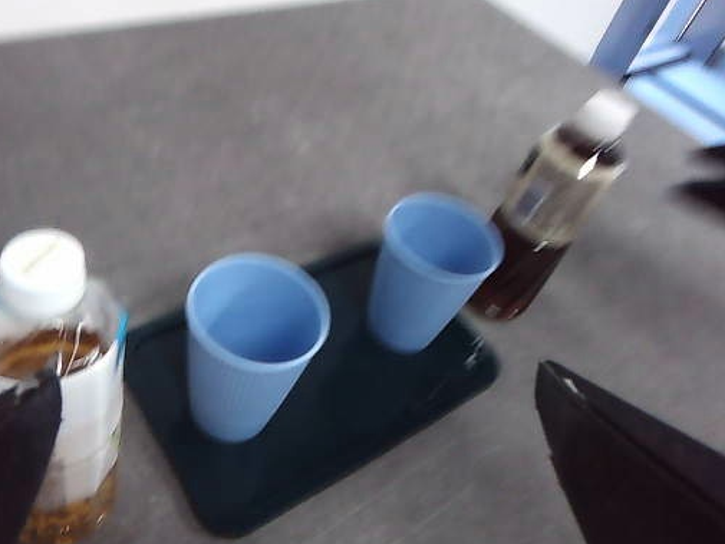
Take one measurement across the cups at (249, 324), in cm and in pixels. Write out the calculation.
True size ≈ 11.9 cm
Opposite edges: (190, 411), (292, 264)
Size in the image = √((292 - 190)² + (411 - 264)²) = 179 px
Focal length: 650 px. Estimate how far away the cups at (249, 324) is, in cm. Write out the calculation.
Depth = focal length × true size / size in the image = 650 × 11.9 / 179 = 43.2 cm
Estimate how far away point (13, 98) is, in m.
0.64
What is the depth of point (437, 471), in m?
0.46
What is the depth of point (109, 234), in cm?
54.8
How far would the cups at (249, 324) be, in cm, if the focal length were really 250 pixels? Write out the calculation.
Depth = focal length × true size / size in the image = 250 × 11.9 / 179 = 16.6 cm
